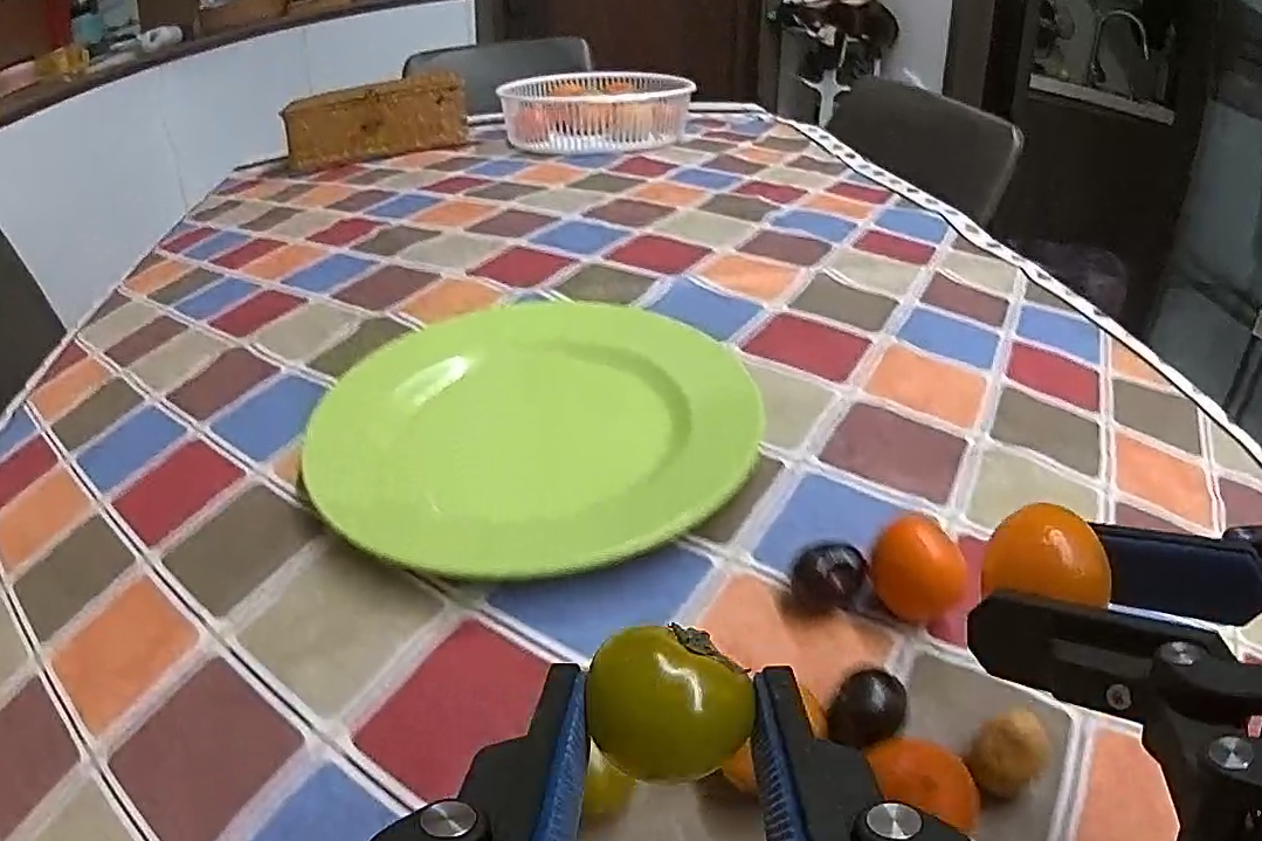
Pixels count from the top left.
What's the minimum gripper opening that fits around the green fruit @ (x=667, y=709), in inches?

1.1

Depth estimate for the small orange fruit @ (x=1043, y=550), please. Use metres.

0.145

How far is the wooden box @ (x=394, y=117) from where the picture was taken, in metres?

0.809

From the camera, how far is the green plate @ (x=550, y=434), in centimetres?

34.3

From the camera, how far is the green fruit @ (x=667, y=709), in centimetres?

11.1

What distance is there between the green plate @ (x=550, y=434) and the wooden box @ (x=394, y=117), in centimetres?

73.7

